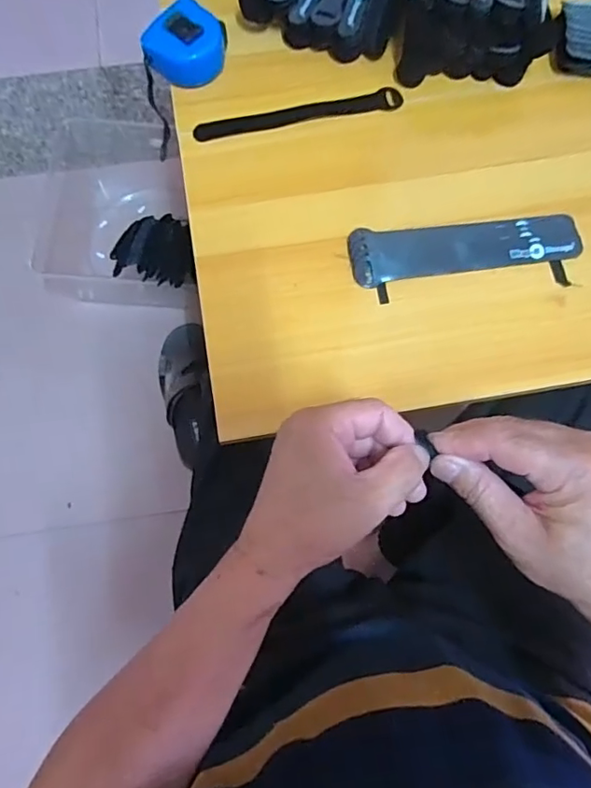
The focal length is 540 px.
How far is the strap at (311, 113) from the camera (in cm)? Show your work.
Edges: (193, 131), (403, 96)
Physical size ≈ 20.2 cm
Apparent size = √((403 − 193)² + (131 − 96)²) = 213 px
Distance = focal length × physical size ÷ apparent size = 540 × 20.2 ÷ 213 = 51.2 cm
